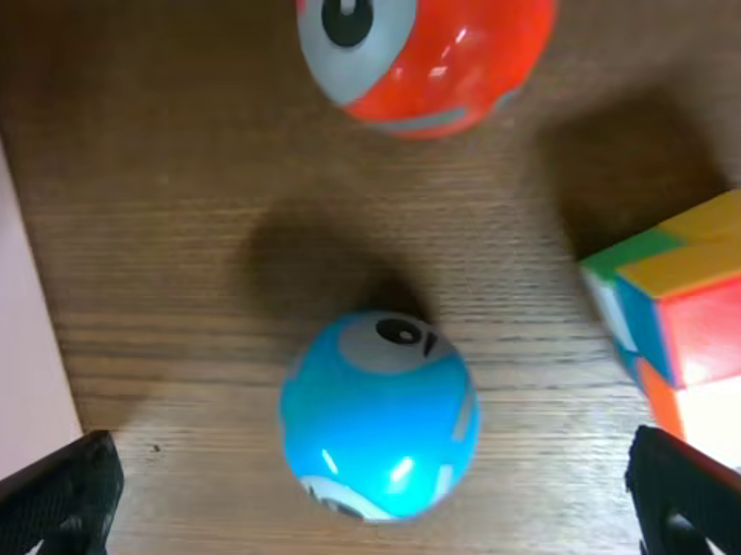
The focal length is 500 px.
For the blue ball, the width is 5.7 cm.
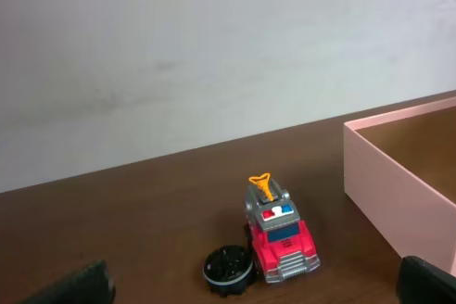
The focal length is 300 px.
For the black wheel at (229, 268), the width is 5.2 cm.
